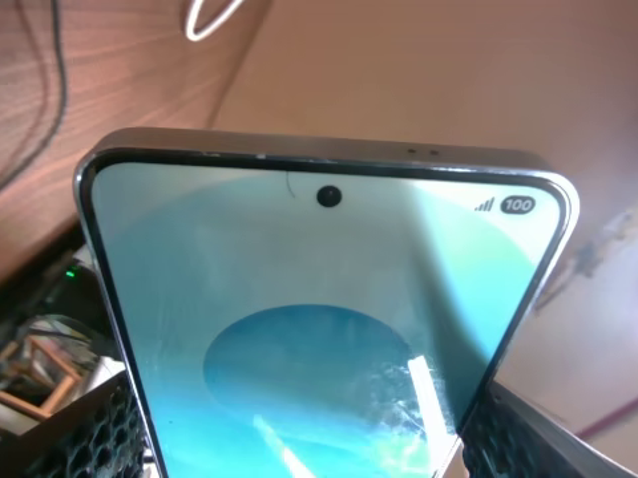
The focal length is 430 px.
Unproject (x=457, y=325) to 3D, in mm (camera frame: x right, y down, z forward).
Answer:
(25, 15, 77)

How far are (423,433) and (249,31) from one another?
0.75 metres

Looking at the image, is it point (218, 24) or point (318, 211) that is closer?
point (318, 211)

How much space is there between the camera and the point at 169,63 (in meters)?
0.46

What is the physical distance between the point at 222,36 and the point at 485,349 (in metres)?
0.61

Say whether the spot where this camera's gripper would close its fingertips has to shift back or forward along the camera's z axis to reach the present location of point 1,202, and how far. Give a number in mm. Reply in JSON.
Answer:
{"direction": "forward", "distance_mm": 212}

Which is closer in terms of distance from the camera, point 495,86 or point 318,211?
point 318,211

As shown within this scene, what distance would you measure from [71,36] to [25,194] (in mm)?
134

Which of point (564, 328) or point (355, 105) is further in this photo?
point (564, 328)

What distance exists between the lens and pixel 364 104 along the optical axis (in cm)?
81.1

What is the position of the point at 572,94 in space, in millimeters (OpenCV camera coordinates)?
(435, -248, 748)

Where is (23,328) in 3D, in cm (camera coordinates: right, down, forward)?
(-27.9, 8.5, 39.5)

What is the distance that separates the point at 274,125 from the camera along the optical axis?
2.832 ft

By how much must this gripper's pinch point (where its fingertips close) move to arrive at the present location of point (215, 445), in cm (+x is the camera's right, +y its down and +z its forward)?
(-1.9, 1.2, 0.1)

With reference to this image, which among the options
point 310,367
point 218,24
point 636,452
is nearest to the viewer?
point 310,367

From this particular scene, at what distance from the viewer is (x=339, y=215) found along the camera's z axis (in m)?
0.06

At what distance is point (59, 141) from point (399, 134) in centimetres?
62.6

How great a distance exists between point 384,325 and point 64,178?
397 millimetres

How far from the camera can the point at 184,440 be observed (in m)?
0.09

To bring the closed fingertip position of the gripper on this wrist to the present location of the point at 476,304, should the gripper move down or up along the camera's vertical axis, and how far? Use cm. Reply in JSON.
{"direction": "up", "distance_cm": 2.3}

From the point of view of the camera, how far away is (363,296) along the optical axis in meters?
0.07

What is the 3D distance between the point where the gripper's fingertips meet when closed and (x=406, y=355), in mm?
27

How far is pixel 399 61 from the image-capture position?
2.503 feet

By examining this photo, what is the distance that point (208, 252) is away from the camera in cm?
6.8

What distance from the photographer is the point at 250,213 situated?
0.06 m

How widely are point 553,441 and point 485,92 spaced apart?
80.3 cm

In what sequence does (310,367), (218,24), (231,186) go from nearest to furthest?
(231,186) → (310,367) → (218,24)
